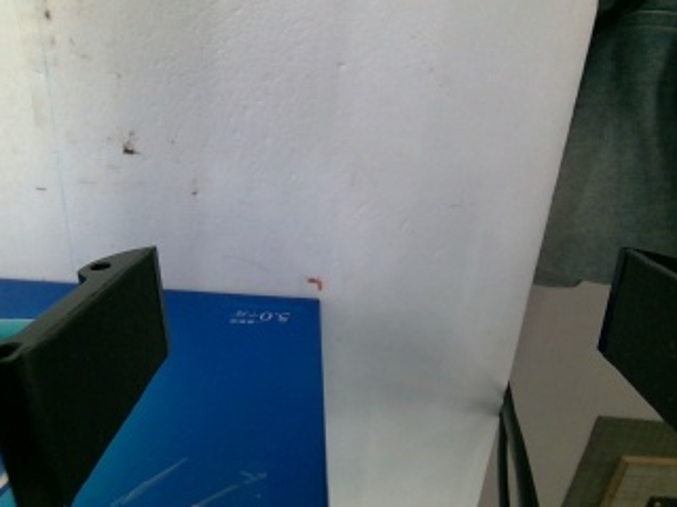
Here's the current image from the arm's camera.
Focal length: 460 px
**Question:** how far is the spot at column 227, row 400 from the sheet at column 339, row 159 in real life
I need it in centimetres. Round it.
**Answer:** 15 cm

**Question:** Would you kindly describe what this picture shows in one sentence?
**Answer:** Two black gripper fingers are seen over a marked white surface with a flat blue item lying on it, while dark grey-blue fabric and part of the floor are visible on the right.

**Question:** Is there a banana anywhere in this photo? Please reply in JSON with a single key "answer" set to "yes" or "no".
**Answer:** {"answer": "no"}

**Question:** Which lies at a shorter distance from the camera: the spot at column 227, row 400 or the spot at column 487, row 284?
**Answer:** the spot at column 227, row 400

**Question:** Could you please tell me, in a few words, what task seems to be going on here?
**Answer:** Possibly positioning a gripper over a tabletop

